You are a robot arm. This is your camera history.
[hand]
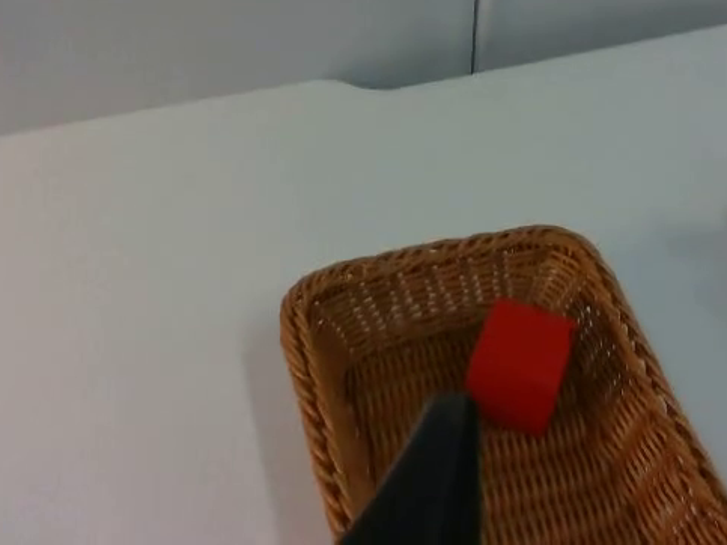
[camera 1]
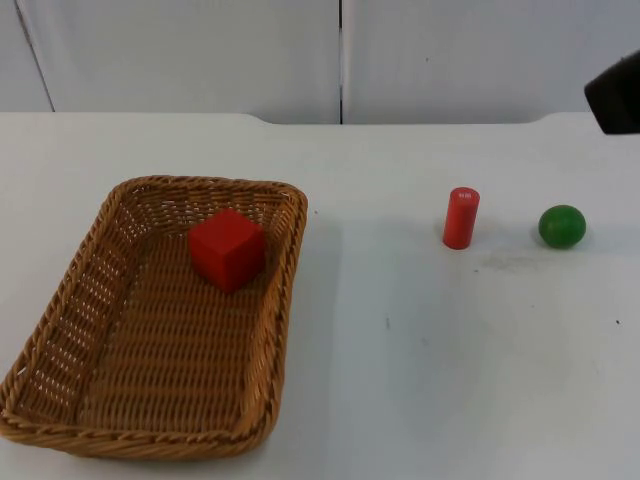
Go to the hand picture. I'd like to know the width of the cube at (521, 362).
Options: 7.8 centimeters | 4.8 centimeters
4.8 centimeters
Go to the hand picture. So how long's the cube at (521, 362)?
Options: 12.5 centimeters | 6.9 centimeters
6.9 centimeters
